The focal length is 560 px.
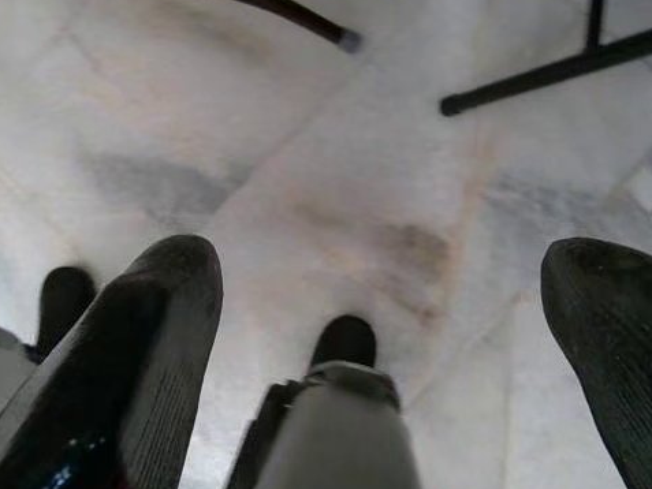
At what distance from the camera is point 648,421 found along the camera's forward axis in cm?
7.3

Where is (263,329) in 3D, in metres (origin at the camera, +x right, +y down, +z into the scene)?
(-0.073, 0.100, 0.649)

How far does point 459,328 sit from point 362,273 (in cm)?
12.4

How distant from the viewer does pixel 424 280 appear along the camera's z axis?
2.109ft

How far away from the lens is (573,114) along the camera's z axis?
2.137ft

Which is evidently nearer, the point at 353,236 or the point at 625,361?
the point at 625,361

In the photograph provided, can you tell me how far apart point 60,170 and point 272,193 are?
27.1 cm

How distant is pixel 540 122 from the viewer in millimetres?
652

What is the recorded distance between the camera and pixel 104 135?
2.223 ft

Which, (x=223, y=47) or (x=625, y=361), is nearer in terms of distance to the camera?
(x=625, y=361)

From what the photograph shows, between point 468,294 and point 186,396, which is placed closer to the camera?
point 186,396

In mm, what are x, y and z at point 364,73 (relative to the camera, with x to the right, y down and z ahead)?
(46, -207, 665)

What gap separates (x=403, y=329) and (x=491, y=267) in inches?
4.82

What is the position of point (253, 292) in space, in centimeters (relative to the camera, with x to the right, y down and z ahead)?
(-8.5, 5.7, 65.3)

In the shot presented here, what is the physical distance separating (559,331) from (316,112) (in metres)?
0.594

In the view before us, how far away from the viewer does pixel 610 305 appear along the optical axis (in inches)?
3.12

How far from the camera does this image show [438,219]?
647 mm

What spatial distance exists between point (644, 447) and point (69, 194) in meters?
0.706

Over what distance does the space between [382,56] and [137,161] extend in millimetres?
327

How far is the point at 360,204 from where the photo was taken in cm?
65.3

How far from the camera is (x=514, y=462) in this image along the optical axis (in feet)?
2.059
